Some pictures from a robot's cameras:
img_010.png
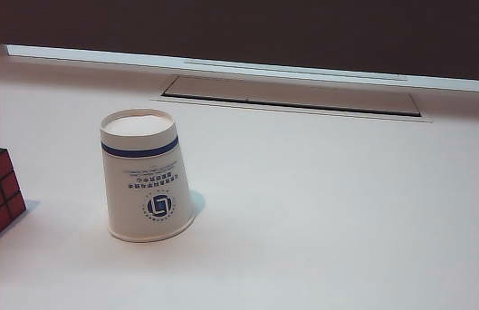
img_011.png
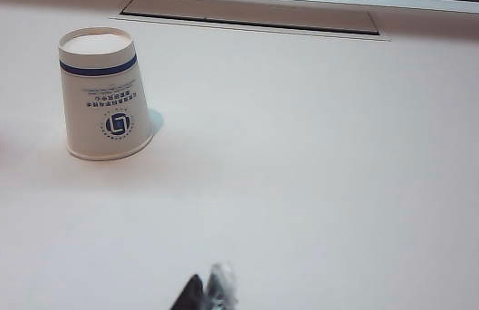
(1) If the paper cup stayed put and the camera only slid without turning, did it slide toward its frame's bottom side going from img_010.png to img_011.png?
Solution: Yes
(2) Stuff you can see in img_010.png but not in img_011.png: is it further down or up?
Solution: Up
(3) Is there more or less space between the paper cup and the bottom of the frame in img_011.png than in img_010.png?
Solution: More
